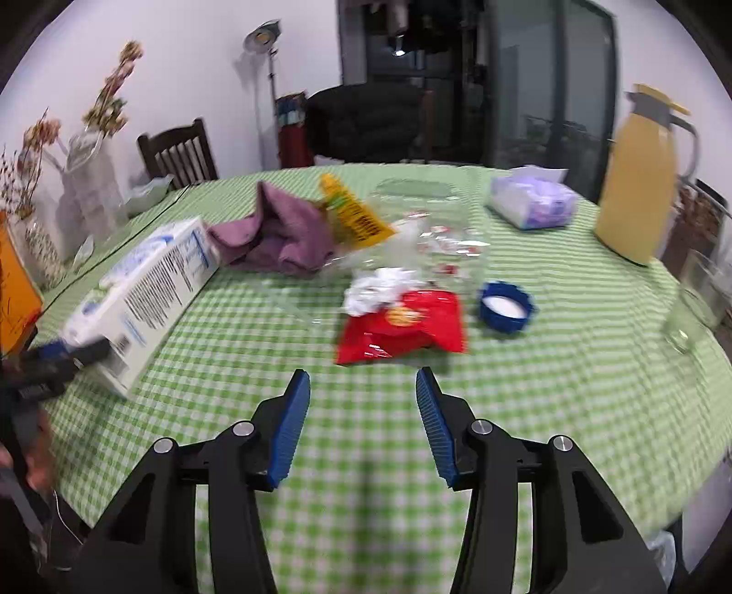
Verify: pixel (432, 334) has smaller depth from the camera than pixel (284, 415). True or false? -> false
What's the camera depth reading for pixel (365, 63)? -> 242.4 centimeters
depth of pixel (470, 471) -> 6.2 centimeters
What's the 3D distance pixel (365, 63) to pixel (432, 334)? -> 362.4 centimeters
Can you tell how far pixel (502, 394) is from the camera? -> 17.5 centimeters
Range to pixel (320, 338)? -> 22.4 centimeters
Find the distance between pixel (367, 187) and the camera. -> 50.8 centimeters
